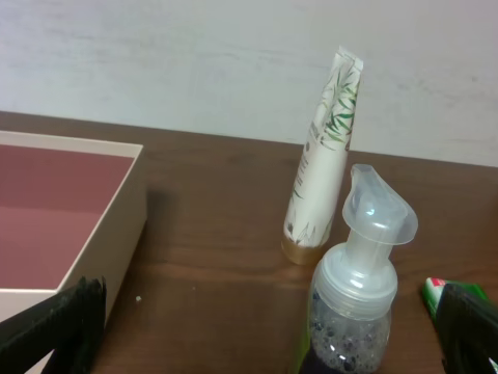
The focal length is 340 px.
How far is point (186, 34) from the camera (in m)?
0.520
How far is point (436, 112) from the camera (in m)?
0.607
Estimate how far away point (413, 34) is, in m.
0.538
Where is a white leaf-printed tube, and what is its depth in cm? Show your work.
Pixel: (308, 221)
Endpoints: (298, 263), (348, 52)
Size in pixels = sqrt((348 - 298)^2 + (263 - 52)^2) = 217 px
Actual size ≈ 20.7 cm
Depth = focal length * actual size / size in pixels = 340 * 20.7 / 217 = 32.4 cm
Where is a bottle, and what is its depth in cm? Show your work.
Pixel: (354, 279)
Endpoints: (318, 266), (396, 286)
Size in pixels = sqrt((396 - 318)^2 + (286 - 266)^2) = 81 px
Actual size ≈ 4.1 cm
Depth = focal length * actual size / size in pixels = 340 * 4.1 / 81 = 17.2 cm
